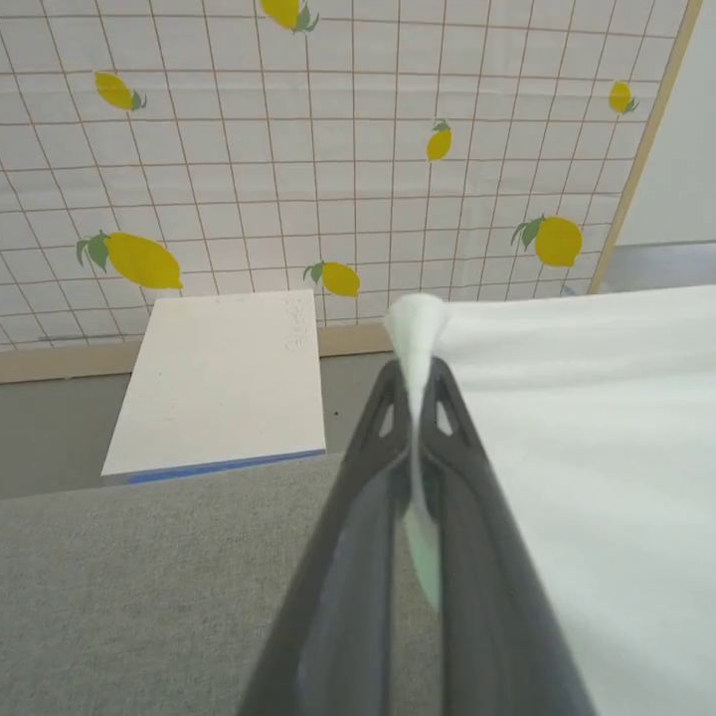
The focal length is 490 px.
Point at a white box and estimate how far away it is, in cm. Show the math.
Position in the image: (222, 382)
Edges: (126, 392), (320, 378)
Size in pixels = sqrt((320 - 126)^2 + (392 - 378)^2) = 195 px
Actual size ≈ 22.8 cm
Distance = focal length * actual size / size in pixels = 490 * 22.8 / 195 = 57.3 cm
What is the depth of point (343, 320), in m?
0.79
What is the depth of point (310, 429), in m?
0.54
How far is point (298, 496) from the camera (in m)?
0.24
